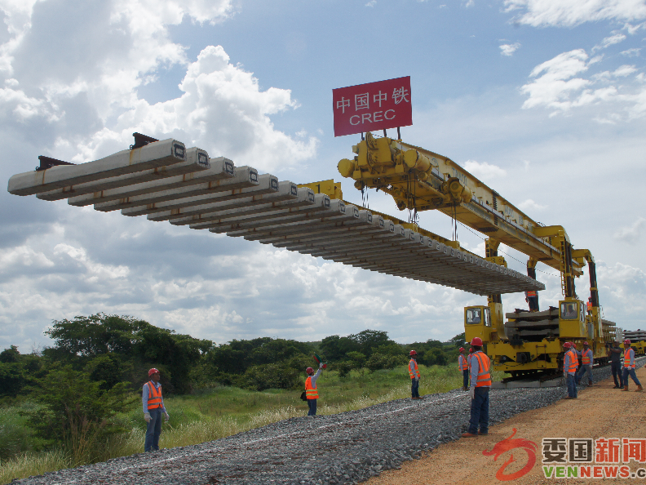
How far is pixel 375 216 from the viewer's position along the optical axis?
31.4 ft

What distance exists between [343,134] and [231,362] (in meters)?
41.5

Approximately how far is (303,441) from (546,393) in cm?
813

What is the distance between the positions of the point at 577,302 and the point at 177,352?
25.9m

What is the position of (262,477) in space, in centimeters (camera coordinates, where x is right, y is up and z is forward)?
(-74, -287, 635)

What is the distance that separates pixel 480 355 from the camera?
893 cm

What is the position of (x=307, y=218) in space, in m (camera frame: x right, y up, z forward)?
(-0.28, 0.42, 9.04)

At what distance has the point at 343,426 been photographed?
34.5 ft

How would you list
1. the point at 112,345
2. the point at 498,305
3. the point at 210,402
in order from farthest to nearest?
the point at 112,345, the point at 210,402, the point at 498,305

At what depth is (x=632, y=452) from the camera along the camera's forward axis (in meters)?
6.87

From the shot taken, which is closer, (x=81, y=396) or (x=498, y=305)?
(x=81, y=396)

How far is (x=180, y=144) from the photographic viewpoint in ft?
20.2

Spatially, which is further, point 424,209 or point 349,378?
point 349,378

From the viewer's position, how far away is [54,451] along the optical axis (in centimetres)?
1066

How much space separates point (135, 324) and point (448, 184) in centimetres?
2757

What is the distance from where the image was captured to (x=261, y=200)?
800cm

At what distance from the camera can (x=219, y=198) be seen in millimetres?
7757

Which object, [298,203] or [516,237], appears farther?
[516,237]

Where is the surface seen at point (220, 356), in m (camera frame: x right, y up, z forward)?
(-9.76, -10.83, 49.39)

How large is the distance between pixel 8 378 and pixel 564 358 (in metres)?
27.9

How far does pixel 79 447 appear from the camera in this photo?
10.8 m

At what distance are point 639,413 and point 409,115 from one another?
304 inches

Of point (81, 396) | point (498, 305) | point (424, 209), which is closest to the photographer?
point (81, 396)
